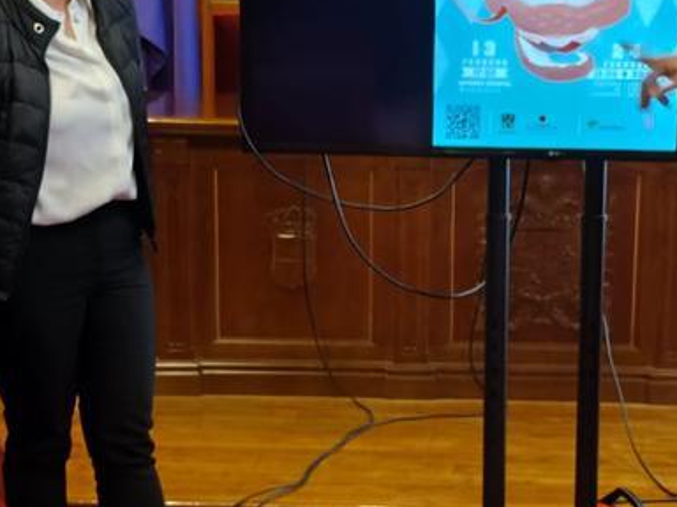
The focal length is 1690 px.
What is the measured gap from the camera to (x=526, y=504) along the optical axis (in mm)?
3584

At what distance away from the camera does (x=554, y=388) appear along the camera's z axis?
14.4ft

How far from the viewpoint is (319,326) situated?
4.42 m

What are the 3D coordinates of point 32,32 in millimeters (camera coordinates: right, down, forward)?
(-466, -337, 2649)

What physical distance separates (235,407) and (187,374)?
190 mm

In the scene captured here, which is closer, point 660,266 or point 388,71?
point 388,71

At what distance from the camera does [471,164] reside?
427cm

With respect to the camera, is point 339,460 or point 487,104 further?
point 339,460

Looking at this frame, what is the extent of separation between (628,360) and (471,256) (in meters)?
0.49

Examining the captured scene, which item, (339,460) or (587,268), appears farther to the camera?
(339,460)

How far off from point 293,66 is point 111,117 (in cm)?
41

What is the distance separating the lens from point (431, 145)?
2989mm

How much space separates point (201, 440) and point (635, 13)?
1649 mm

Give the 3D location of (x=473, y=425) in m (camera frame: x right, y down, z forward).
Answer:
(0.34, 0.43, 4.19)

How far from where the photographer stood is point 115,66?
9.06 ft

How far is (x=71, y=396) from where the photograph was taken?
285 cm

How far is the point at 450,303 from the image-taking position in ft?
14.4

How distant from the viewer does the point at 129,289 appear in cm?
281

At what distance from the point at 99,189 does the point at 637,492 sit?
1524 millimetres

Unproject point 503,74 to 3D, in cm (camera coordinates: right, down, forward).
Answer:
(29, -31, 294)

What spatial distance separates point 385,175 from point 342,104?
4.55ft
